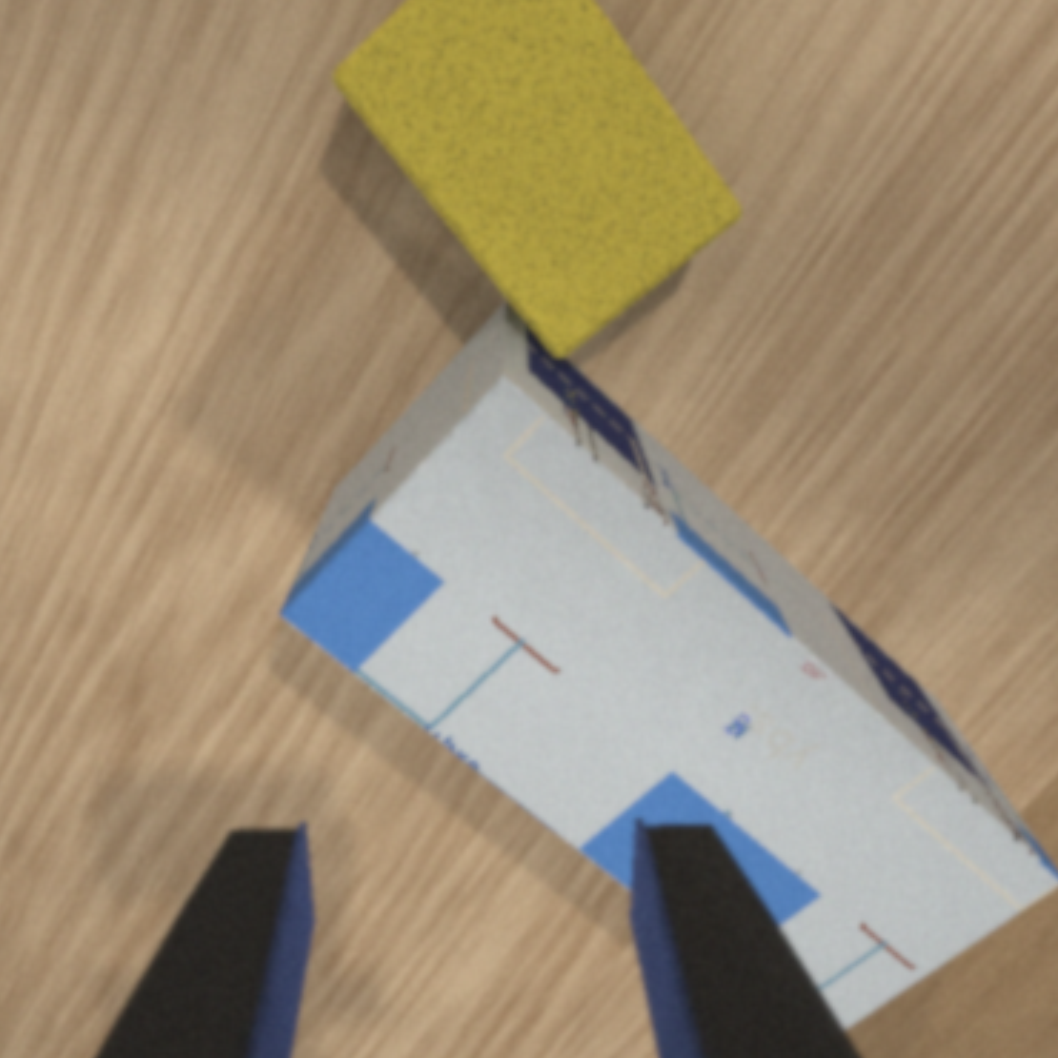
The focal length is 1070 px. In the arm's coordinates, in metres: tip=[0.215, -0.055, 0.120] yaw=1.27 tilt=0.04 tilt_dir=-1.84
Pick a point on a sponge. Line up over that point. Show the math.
Sponge: at (536, 132)
Going straight down, the gripper lands at: (495, 392)
Offset right in the picture ≈ 0.010 m
Offset up in the picture ≈ 0.052 m
Picture right, in the arm's axes = (cos(yaw), sin(yaw)) = (cos(1.27), sin(1.27)) = (0.296, 0.955)
Picture up, in the arm's axes = (-sin(yaw), cos(yaw)) = (-0.955, 0.296)
Move = offset right × picture right + offset up × picture up = 0.010 × (0.296, 0.955) + 0.052 × (-0.955, 0.296) = (-0.047, 0.025) m
New position = tip + move = (0.215, -0.055) + (-0.047, 0.025) = (0.168, -0.030) m
Length of the move = √((-0.047)² + 0.025²) = 0.053 m
Lined up before moving (within 0.02 m)? 0.053 ≥ 0.02, so no
